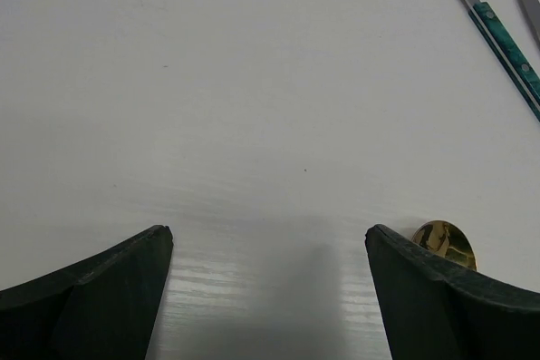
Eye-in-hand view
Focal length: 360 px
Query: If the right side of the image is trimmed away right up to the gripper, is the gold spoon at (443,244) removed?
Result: yes
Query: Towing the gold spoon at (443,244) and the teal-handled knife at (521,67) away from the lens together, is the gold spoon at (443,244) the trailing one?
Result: yes
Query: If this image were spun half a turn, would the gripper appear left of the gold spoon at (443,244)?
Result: no
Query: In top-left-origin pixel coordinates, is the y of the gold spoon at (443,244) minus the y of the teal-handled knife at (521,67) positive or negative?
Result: positive
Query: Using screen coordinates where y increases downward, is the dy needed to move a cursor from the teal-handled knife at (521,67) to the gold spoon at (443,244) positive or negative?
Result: positive
